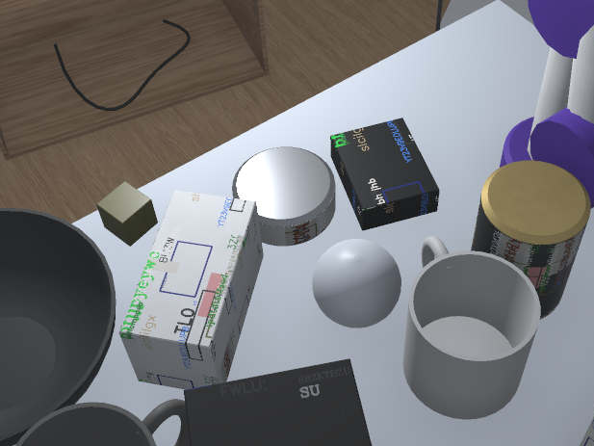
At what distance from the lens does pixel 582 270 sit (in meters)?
0.707

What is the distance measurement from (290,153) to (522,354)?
10.56 inches

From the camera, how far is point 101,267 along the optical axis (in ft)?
2.168

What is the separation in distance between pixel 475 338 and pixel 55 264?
0.329m

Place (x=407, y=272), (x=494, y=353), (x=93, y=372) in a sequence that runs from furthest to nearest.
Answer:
(x=407, y=272) > (x=494, y=353) > (x=93, y=372)

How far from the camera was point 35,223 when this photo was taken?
689 mm

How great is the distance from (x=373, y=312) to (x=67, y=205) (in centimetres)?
108.6

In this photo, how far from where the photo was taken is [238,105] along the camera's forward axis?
1.753 m

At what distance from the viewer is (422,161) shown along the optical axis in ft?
2.445

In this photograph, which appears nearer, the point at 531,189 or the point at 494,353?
the point at 531,189

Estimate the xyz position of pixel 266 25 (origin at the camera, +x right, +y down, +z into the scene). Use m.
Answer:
(-0.065, -0.419, 1.894)

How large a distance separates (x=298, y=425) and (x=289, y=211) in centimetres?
27.8

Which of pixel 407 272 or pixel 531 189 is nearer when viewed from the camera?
pixel 531 189

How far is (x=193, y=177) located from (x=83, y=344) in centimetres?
18.7

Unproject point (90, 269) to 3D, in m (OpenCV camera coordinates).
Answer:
(-0.158, 0.035, 0.679)

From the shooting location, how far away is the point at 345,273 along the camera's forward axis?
63.9 centimetres

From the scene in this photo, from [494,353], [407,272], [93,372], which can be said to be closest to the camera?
[93,372]

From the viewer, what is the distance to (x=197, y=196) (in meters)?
0.678

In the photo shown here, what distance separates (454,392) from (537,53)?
0.396 metres

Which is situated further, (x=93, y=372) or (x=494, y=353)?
(x=494, y=353)

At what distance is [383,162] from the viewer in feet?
2.450

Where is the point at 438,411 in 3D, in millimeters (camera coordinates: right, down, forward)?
(101, 135, 637)

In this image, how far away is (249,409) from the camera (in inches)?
18.32
